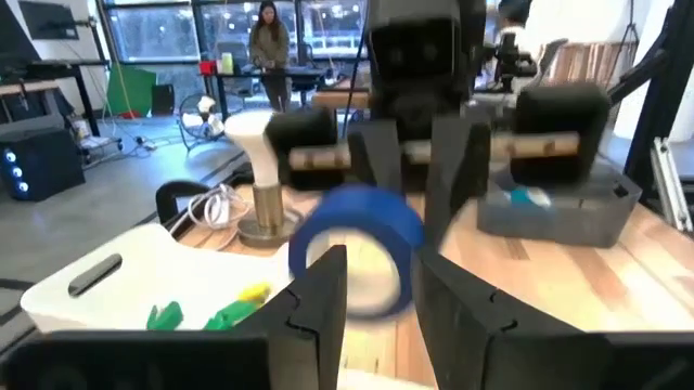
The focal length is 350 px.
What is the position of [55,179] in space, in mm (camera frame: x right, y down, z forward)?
(-2430, -162, 2875)

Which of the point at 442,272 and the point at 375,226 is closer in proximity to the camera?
the point at 442,272

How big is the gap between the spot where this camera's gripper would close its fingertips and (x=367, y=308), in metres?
0.03

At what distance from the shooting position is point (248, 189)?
681mm

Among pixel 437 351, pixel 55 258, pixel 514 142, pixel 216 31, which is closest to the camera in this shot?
pixel 437 351

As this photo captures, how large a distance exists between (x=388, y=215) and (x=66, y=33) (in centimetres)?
456.8

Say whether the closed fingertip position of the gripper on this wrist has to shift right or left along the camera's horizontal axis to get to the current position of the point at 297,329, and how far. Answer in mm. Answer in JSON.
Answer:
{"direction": "left", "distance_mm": 19}

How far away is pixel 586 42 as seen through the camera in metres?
3.58

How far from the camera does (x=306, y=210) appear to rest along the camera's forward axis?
0.59 m

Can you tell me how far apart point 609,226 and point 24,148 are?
141.38 inches

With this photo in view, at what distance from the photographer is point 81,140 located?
3.45 meters

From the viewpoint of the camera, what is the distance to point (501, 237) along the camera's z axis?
497 millimetres

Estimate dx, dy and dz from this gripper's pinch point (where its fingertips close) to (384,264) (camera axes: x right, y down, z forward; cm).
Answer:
(0.4, 0.7, 2.9)

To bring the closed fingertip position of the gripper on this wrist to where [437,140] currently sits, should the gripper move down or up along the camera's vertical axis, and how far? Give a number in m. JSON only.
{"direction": "up", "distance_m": 0.049}

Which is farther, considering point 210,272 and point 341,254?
point 210,272

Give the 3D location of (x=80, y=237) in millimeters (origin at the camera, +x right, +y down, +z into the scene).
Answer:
(-1687, 245, 2183)

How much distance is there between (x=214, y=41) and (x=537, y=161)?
5.08m

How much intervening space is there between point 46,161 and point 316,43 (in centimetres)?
285.2

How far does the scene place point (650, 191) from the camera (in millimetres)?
574

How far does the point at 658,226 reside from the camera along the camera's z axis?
1.695 ft

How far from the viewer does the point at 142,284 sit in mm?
374

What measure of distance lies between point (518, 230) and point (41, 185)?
353.9 centimetres

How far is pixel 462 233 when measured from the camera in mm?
512

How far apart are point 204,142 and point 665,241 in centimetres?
425.7

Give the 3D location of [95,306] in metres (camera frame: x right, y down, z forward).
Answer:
(-0.237, 0.100, 0.325)

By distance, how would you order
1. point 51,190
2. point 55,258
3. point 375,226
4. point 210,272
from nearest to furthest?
point 375,226 < point 210,272 < point 55,258 < point 51,190

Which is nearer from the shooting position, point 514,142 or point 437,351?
point 437,351
